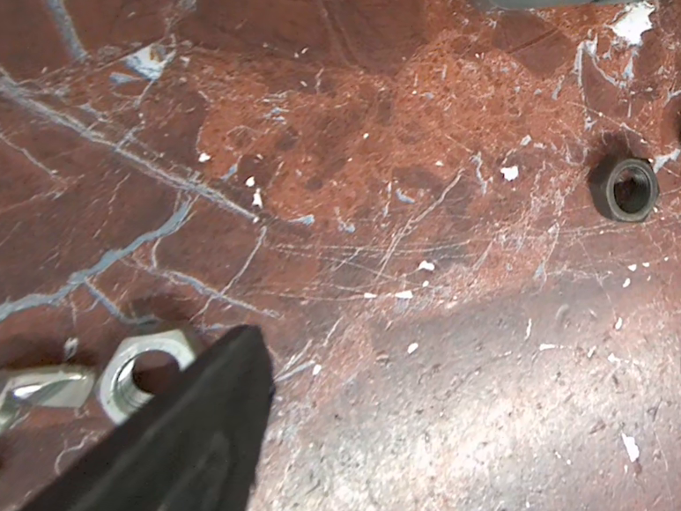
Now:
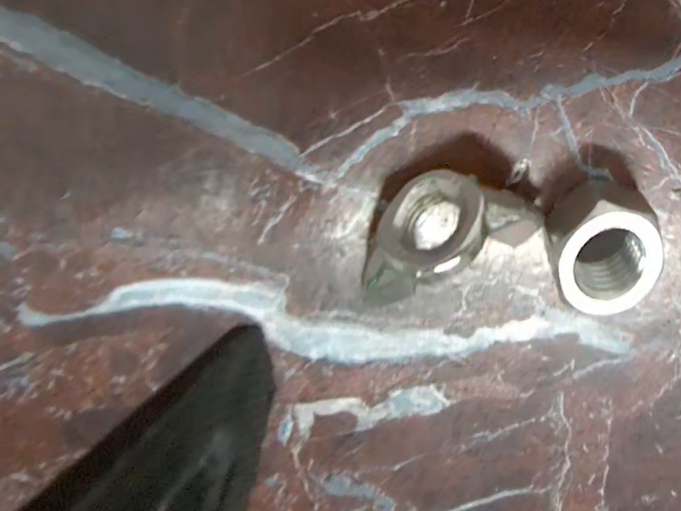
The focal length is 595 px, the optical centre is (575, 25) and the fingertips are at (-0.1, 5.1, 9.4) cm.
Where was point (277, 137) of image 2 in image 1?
out of view
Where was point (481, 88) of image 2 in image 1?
[13, 299]
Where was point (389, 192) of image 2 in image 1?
out of view
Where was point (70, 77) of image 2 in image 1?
out of view
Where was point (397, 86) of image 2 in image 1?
out of view
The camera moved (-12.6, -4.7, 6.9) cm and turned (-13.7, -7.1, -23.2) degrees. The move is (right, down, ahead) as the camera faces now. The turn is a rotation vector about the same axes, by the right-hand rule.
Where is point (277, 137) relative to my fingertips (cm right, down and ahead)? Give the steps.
Same point in image 1: out of view, so can't triangulate
Depth by eye ≈ 11.6 cm
Right of the camera ≈ -5.8 cm
Down from the camera ≈ 2.0 cm
From the fingertips = (right, down, depth) - fingertips = (-5.8, 2.0, 11.6) - (-0.1, 5.1, 9.4) = (-5.7, -3.1, 2.2) cm
Would the fingertips close on that exact spot? no
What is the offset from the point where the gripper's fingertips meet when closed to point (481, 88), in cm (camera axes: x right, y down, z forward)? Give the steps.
Same point in image 1: (13, 299)
Lens distortion: small
Without the rotation = (13, 299) rotated by (13.7, 7.1, 23.2) degrees = (126, -66)
Disparity in x = 126 - 481 = -355 px
Pixels from centre = 126 - 575 = -449 px
Depth = (focal length * move right - pixels from centre * move ahead) / disparity = (595 * (-12.6) - (-449) * 6.9) / (-355) = (-7497 - (-3098.1)) / (-355) = -4398.9 / (-355) = 12.4 cm
Right of the camera = (x - centre x) * depth / focal length = (481 - 575) * 12.4 / 595 = -2.0 cm
Down from the camera = (y - centre y) * depth / focal length = (88 - 25) * 12.4 / 595 = 1.3 cm
From the fingertips = (right, down, depth) - fingertips = (-2.0, 1.3, 12.4) - (-0.1, 5.1, 9.4) = (-1.9, -3.8, 3.0) cm
Would the fingertips close on that exact spot? no
